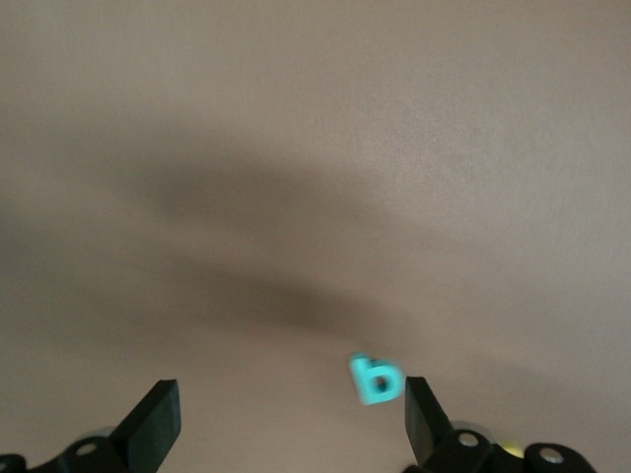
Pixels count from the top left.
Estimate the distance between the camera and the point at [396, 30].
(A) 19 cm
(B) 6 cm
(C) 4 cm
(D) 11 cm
A
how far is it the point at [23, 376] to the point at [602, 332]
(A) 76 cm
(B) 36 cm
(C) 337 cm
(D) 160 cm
B
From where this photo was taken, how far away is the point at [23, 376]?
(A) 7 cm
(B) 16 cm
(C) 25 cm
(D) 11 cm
C
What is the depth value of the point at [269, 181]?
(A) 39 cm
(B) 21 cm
B
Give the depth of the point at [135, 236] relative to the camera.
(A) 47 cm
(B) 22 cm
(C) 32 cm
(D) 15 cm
B
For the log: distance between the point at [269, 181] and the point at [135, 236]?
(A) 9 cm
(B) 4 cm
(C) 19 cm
A
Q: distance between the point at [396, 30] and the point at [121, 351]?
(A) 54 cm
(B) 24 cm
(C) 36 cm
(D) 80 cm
B
